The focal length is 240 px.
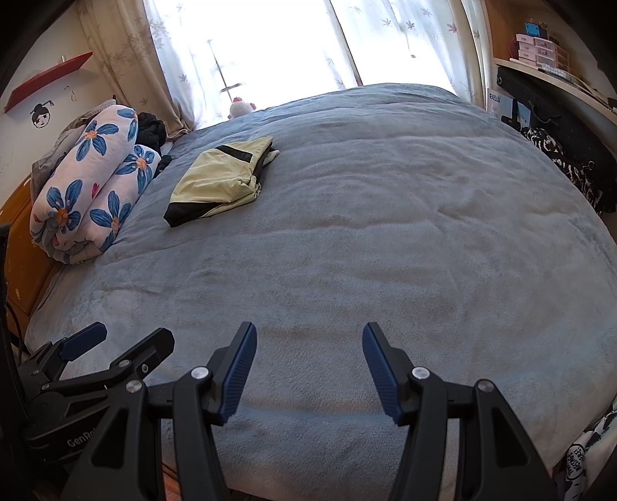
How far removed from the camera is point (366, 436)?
16.8cm

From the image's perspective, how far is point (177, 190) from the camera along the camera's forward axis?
0.57 meters

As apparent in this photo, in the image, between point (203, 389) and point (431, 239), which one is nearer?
point (203, 389)

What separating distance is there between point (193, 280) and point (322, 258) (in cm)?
23.3

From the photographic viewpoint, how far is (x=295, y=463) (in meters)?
0.16

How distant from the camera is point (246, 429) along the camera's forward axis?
19.1cm

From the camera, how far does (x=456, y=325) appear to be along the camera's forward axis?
227 mm

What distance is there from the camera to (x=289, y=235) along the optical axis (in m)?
0.40

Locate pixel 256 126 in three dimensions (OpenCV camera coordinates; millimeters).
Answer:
(-232, -610, 888)

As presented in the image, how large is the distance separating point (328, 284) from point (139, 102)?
1735 mm

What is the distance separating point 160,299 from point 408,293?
41.4 centimetres

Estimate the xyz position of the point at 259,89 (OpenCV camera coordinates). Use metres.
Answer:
(-0.304, -1.073, 1.128)

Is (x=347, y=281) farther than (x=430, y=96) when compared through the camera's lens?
No

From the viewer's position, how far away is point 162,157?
976 millimetres

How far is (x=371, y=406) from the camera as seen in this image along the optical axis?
0.641 feet

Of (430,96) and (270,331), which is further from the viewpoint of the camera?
(430,96)

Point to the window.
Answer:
[269, 45]

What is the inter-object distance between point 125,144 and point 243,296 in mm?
929
